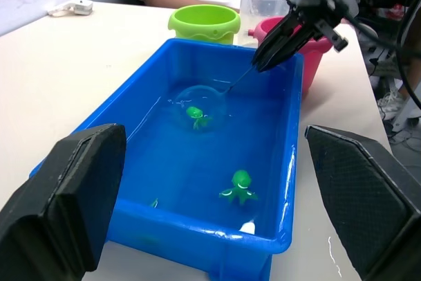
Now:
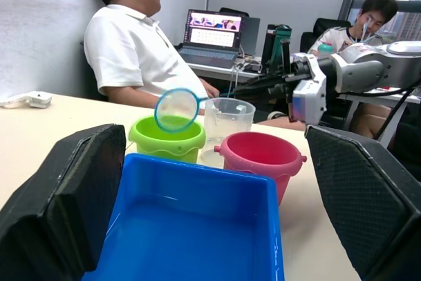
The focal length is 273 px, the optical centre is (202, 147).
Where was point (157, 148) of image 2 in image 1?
[194, 33]
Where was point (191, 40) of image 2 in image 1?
out of view
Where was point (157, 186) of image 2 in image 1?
[195, 68]
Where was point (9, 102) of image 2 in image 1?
[56, 10]
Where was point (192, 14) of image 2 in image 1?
out of view
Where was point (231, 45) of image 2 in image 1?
out of view
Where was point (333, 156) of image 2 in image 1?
on the gripper
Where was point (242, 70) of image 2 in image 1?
out of view
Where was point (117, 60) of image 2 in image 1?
out of view
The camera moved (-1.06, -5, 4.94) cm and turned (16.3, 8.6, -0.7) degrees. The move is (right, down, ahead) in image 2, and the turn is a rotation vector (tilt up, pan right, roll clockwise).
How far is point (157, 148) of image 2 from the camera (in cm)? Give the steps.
Match in image 1: (194, 33)
Lens distortion: small
With the camera's turn undone = (194, 33) rotated by (-16.3, -8.6, 0.7) degrees = (155, 115)
Parallax in y = 115 - 148 = -33 px
Pixels from centre = 115 - 147 = -32 px
Depth = (focal length × move down - pixels from centre × move ahead) / parallax = (273 × (-5) - (-32) × 4.94) / (-33) = (-1365 - (-158.08)) / (-33) = -1206.92 / (-33) = 36.6 cm
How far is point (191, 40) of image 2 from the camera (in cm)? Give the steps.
Match in image 1: out of view, so can't triangulate
Depth ≈ 144.3 cm
